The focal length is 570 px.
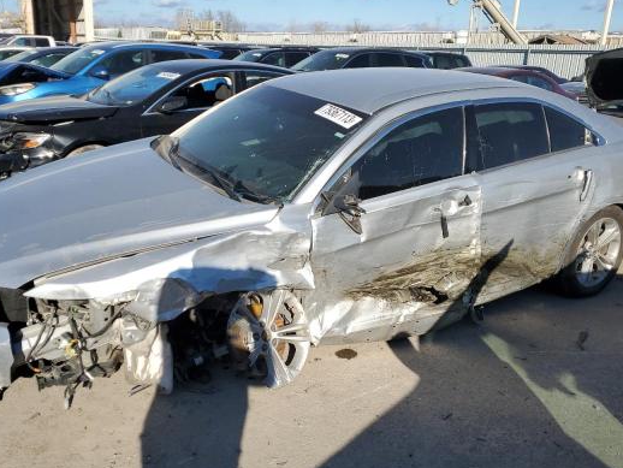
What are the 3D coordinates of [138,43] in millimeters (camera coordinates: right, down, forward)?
(-2934, -3227, 9717)

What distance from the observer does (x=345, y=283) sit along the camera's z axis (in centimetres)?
307

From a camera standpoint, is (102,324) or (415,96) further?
(415,96)

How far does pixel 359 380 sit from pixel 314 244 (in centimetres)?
88

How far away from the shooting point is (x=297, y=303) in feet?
9.75

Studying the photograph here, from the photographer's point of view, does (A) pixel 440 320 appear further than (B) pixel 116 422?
Yes

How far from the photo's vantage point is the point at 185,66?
6428mm

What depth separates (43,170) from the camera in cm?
363

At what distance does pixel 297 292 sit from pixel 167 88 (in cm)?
394

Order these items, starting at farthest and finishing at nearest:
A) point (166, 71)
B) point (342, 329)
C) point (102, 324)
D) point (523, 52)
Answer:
point (523, 52), point (166, 71), point (342, 329), point (102, 324)

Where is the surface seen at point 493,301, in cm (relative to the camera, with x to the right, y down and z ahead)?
(134, 50, 425)

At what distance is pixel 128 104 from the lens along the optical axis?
19.7 feet

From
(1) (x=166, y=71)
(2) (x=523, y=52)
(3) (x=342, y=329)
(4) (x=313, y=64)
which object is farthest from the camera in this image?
(2) (x=523, y=52)

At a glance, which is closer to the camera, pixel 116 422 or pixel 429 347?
pixel 116 422

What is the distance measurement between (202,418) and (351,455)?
764 mm

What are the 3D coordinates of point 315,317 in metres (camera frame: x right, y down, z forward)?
(0.02, 0.44, 3.05)

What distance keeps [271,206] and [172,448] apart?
1245mm

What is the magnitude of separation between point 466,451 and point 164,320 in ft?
5.09

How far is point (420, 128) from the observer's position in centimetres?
335

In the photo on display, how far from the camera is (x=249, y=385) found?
3.13 meters

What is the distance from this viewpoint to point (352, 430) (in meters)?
2.83

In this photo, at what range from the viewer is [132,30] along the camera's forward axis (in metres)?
43.3

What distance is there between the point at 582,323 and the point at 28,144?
5.01m
